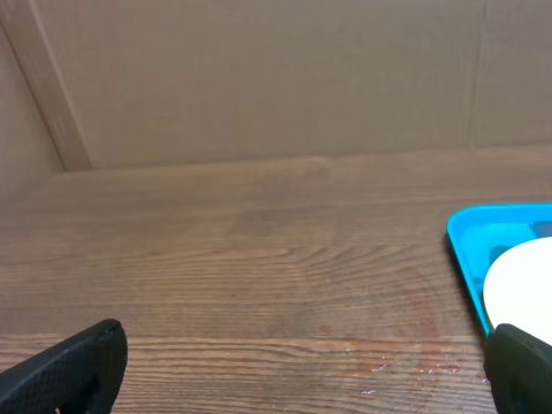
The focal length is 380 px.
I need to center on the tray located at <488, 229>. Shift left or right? right
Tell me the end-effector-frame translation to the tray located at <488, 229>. 19.2 centimetres to the right, then 12.2 centimetres down, then 27.5 centimetres forward.
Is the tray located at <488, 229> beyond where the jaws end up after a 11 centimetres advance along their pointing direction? Yep.
